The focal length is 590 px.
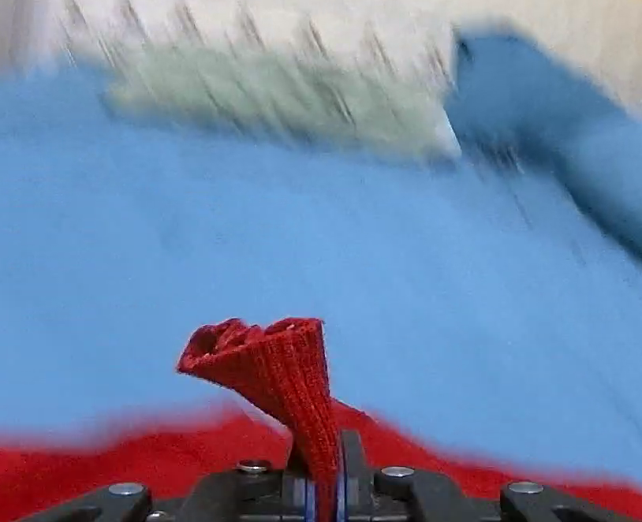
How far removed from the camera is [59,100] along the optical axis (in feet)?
3.011

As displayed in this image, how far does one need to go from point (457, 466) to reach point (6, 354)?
24.5 cm

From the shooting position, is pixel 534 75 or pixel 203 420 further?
pixel 534 75

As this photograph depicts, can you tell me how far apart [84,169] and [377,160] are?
495 millimetres

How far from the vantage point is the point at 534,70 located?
1.269 metres

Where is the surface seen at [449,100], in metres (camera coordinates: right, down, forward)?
(0.303, -0.387, 1.345)

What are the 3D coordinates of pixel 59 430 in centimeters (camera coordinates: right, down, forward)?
(-12.0, 7.5, 24.1)

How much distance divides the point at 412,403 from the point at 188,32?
4.337 feet

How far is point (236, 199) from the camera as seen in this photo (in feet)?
1.999

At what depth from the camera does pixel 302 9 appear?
138.2 cm

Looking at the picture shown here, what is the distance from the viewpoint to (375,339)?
389 mm

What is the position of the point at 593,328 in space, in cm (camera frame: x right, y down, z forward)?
(24.5, 5.7, 48.5)

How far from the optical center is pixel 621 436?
33.0 cm

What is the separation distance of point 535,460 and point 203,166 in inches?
21.45

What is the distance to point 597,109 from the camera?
1244 mm

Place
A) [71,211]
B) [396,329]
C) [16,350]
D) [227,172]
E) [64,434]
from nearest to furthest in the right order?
[64,434]
[16,350]
[396,329]
[71,211]
[227,172]

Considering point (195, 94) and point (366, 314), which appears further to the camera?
point (195, 94)

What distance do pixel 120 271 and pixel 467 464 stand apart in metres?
0.269

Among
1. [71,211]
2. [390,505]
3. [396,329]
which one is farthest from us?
[71,211]

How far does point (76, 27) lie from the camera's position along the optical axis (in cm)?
140.4

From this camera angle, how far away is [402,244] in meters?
0.589

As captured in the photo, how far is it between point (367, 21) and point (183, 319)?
4.012 feet

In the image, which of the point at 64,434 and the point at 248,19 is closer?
the point at 64,434
